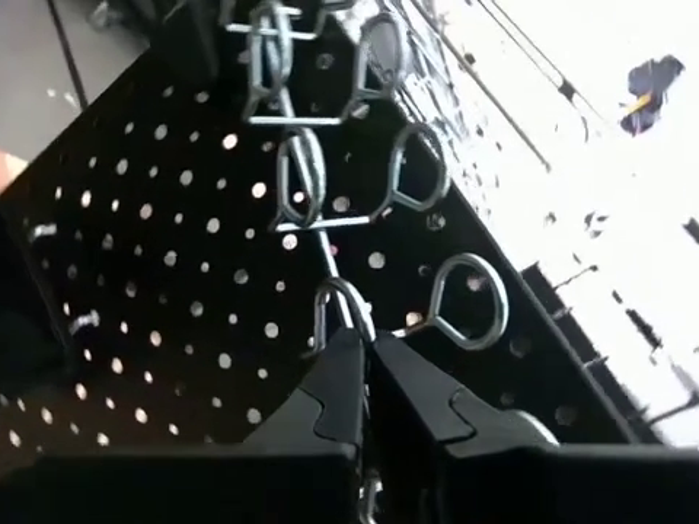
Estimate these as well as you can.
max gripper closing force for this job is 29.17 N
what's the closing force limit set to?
the closing force limit is 29.17 N.
Estimate, in the real 3D scene, the distance from the spot at column 102, row 192 to the peg board at column 182, row 291.
2.5 in
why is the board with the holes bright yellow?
it isn't yellow, it's black.
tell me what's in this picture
a dark gripper is reaching toward a row of looped metal wire holders on a black board full of holes, with a bright, cluttered area off to the right.
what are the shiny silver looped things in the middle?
they look like metal wire tool holders with round loops.
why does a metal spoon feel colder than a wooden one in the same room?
metal conducts heat away from your hand faster than wood does.
